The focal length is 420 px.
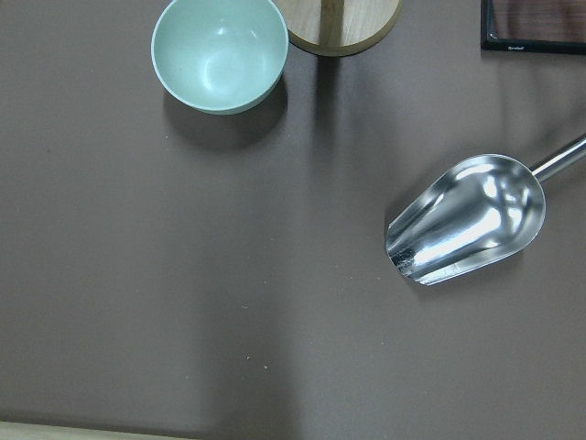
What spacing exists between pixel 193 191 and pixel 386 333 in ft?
0.805

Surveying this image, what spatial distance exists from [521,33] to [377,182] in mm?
221

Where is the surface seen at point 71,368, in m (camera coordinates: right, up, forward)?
(-0.225, -0.151, 0.429)

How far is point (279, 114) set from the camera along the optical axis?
0.455 metres

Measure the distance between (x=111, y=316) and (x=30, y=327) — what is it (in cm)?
8.6

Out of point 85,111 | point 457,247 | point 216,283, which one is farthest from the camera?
point 85,111

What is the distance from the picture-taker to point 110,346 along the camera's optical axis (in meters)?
0.430

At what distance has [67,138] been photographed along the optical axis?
463mm

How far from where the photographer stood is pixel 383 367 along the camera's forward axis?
1.356 feet

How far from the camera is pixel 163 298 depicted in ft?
1.423

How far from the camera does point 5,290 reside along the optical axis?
443mm

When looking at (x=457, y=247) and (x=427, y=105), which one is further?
(x=427, y=105)

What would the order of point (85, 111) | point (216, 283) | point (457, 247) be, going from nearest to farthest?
point (457, 247), point (216, 283), point (85, 111)

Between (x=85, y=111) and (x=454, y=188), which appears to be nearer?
(x=454, y=188)

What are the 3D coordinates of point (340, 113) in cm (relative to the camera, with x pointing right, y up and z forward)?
(4.9, 11.2, 45.2)

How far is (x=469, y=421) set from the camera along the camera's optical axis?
402 millimetres

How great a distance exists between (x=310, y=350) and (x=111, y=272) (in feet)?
0.724

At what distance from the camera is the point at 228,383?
41.9 cm

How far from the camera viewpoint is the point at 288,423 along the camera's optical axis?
1.347 feet

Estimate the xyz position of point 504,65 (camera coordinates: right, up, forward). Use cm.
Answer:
(22.4, 16.3, 45.0)

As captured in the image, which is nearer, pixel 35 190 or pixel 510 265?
pixel 510 265

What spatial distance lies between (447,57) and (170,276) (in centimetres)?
37.3

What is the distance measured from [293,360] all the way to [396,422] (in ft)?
0.372
